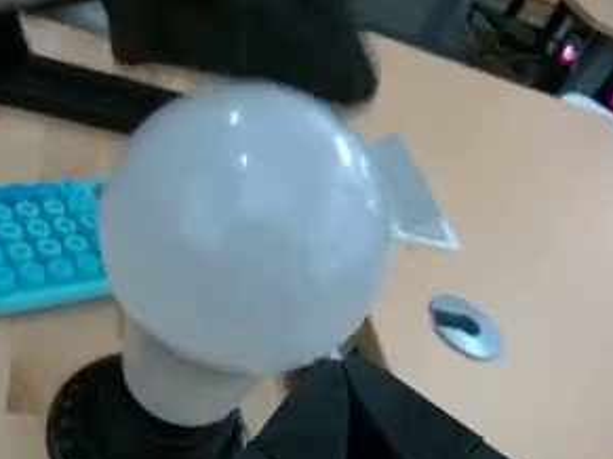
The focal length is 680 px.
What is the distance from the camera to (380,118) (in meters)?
0.94

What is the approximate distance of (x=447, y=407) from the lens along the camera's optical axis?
1.818 ft

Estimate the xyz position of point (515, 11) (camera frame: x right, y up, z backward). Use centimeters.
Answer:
(107.4, 111.9, -365.8)

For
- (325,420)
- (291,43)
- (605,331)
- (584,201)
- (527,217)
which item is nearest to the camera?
(325,420)

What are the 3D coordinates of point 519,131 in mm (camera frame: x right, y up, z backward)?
(347, 158, -1147)

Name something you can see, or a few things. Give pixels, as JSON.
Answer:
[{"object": "black socket", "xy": [125, 449]}]

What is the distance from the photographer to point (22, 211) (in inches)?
18.87

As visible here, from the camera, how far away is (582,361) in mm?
697

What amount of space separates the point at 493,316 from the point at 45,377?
0.44 meters

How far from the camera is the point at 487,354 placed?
63.0cm

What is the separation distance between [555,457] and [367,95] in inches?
19.10

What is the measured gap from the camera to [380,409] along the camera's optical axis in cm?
8.4

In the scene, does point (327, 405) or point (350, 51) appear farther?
point (350, 51)

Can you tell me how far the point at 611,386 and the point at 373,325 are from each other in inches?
10.73

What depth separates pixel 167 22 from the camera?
0.20m

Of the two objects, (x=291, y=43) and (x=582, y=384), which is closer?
(x=291, y=43)

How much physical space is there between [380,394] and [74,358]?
38.8cm

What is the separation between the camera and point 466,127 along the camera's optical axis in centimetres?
106.1
